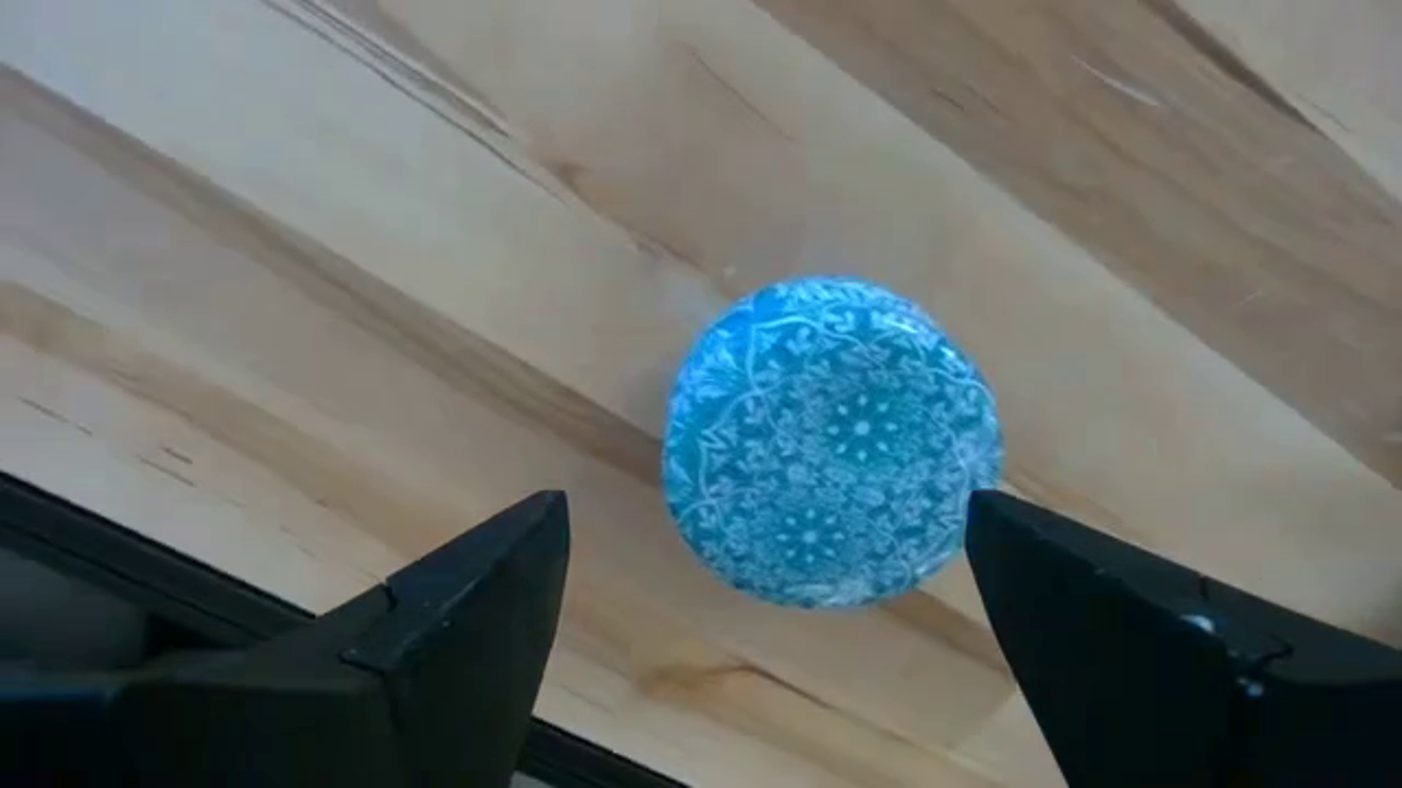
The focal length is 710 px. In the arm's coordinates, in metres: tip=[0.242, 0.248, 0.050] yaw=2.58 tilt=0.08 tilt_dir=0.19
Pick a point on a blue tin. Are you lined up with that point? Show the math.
Blue tin: pixel (833, 438)
Going straight down, the gripper lands at: (779, 448)
Error right in the image ≈ 0.010 m
Error up in the image ≈ 0.001 m
Image right, in the arm's axes = (cos(yaw), sin(yaw)) = (cos(2.58), sin(2.58)) = (-0.846, 0.533)
Image up, in the arm's axes = (-sin(yaw), cos(yaw)) = (-0.533, -0.846)
Move = error right * image right + error up * image up = 0.010 * (-0.846, 0.533) + 0.001 * (-0.533, -0.846) = (-0.009, 0.004) m
New position = tip + move = (0.242, 0.248) + (-0.009, 0.004) = (0.233, 0.252) m
Distance to move = sqrt((-0.009)^2 + 0.004^2) = 0.010 m
Lined up (within 0.02 m)? 0.010 < 0.02, so yes
